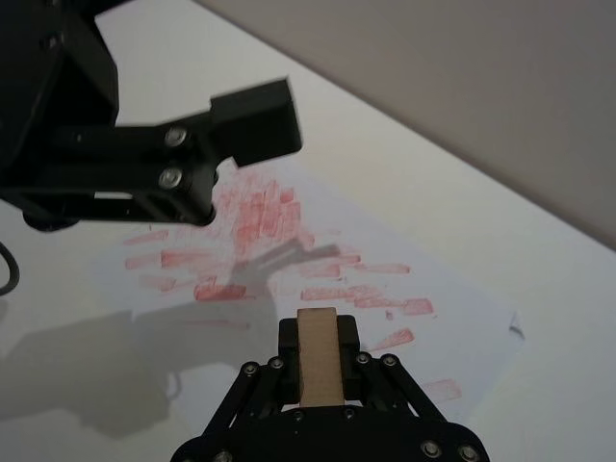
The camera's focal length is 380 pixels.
Question: Give me the range from the camera to point (595,151). Roughly is fine.
Answer: 26 centimeters

Question: Compared with point (386,225), is point (109,396) closer to the camera? Answer yes or no.
Answer: Yes

Question: How far from point (595,151) is point (109,396)? Roughly is fine.
Answer: 38 centimeters

Question: Point (449,226) and point (171,436): which one is nearer to the camera?
Answer: Point (171,436)

